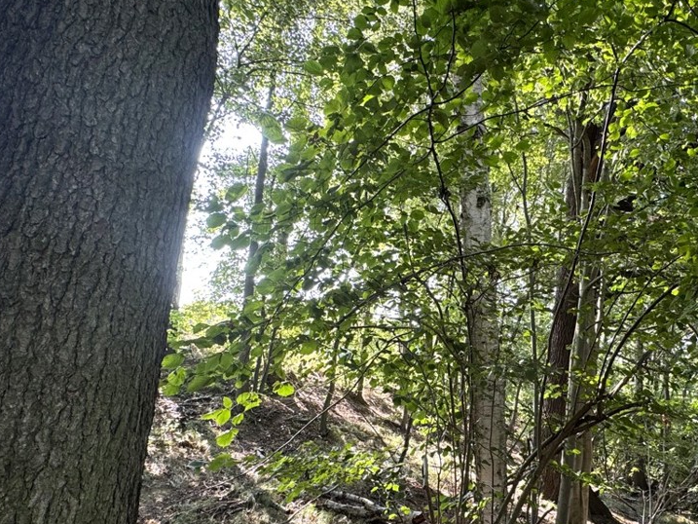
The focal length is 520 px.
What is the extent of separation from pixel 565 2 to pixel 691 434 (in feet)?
15.5

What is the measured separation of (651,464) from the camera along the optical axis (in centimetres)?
601

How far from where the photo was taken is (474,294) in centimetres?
256

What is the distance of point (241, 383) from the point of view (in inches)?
75.7

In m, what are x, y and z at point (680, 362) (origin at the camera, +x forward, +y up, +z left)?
(2.85, -0.62, -2.05)

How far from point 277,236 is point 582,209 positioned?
6.04 ft

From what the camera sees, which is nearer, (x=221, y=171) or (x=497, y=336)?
(x=497, y=336)

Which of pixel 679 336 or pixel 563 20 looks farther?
pixel 679 336

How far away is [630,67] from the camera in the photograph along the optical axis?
242 centimetres

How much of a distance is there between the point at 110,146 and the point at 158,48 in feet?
0.86

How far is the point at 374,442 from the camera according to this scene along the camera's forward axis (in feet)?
24.1

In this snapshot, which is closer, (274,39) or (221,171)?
(274,39)

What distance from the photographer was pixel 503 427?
8.88 feet

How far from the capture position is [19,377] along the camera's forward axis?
1168mm

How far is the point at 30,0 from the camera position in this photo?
135 cm

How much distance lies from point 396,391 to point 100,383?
6.16ft

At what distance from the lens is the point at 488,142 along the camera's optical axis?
2241 mm

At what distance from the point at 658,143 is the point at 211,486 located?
508cm

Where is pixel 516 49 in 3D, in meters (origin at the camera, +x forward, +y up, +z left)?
(1.62, 0.63, -0.53)

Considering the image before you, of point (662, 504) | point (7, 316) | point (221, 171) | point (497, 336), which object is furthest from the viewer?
point (221, 171)

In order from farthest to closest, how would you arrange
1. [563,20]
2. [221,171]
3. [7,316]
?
1. [221,171]
2. [563,20]
3. [7,316]

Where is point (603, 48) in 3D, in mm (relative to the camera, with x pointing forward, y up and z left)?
(2467, 1010, -1237)

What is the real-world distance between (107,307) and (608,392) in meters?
2.22
